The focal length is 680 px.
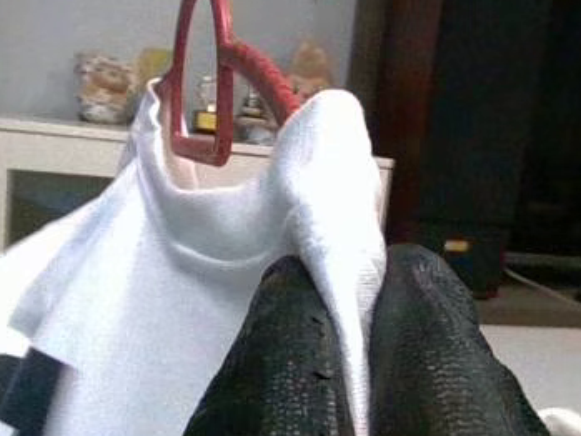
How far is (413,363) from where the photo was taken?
2.67 inches

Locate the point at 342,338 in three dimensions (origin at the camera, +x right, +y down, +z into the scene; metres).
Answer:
(0.006, 0.013, 0.073)

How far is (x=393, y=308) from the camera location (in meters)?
0.075

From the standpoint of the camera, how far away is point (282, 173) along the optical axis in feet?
0.335

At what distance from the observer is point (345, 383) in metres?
0.071

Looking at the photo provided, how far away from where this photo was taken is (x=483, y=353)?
0.226 ft

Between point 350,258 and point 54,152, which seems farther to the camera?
point 54,152

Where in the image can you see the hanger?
(205, 69)

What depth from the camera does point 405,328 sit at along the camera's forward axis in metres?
0.072

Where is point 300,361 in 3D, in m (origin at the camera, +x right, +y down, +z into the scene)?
(0.001, 0.014, 0.066)

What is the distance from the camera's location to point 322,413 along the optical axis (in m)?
0.062

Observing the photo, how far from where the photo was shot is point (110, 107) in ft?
4.457

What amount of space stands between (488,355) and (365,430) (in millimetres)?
15

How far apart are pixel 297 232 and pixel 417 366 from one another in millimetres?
26

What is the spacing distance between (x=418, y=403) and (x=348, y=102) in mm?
58
